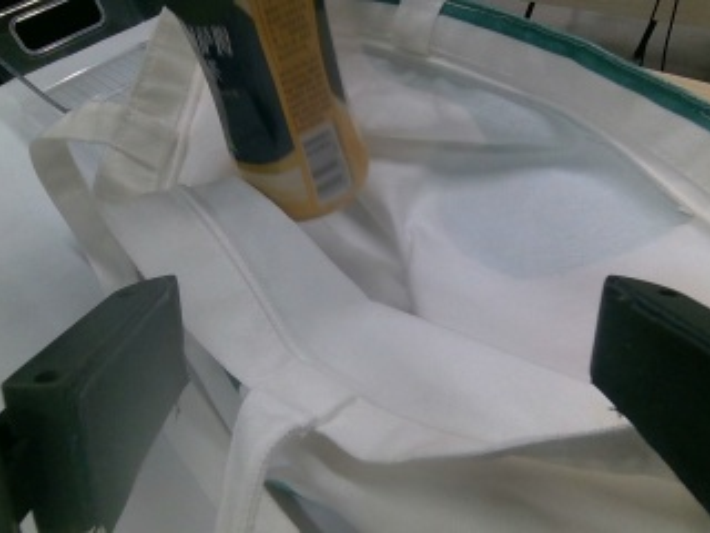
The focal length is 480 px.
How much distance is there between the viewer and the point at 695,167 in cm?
19.2

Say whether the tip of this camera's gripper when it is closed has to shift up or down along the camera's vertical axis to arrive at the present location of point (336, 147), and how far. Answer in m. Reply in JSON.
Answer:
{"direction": "up", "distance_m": 0.058}

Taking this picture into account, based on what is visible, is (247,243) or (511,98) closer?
(247,243)

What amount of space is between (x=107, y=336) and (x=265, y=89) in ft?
0.419

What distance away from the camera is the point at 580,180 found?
0.763ft

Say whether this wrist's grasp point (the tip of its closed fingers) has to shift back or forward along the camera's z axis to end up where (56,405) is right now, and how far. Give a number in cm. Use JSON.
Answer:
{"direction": "back", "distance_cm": 5.3}

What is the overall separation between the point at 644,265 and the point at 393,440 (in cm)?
13.3

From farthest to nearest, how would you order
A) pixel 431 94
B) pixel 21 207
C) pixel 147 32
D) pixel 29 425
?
pixel 147 32, pixel 21 207, pixel 431 94, pixel 29 425

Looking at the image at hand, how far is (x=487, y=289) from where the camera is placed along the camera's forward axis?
0.217 m

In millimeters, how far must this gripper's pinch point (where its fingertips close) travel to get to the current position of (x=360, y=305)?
93

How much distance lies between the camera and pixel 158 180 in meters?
0.236

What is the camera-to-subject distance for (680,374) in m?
0.063

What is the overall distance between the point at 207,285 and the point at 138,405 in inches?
4.00

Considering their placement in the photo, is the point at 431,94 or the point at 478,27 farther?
the point at 431,94

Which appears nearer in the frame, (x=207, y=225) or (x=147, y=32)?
(x=207, y=225)

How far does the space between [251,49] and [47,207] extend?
0.267m

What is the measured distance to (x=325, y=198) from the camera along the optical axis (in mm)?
206

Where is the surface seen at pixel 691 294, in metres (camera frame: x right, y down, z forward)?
(0.127, 0.010, 0.183)

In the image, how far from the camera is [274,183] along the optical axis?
0.658 feet

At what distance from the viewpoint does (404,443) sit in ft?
0.446

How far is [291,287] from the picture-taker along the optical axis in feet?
0.617

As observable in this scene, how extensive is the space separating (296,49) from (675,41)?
1.833 m

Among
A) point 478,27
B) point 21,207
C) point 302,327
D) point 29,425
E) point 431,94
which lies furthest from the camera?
point 21,207

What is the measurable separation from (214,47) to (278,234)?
0.072 meters

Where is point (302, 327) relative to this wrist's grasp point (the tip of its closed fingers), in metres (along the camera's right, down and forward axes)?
(-0.026, 0.015, 0.069)

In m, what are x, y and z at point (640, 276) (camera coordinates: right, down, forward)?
(0.115, 0.004, 0.196)

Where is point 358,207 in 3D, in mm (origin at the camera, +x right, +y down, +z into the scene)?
(2, -35, 289)
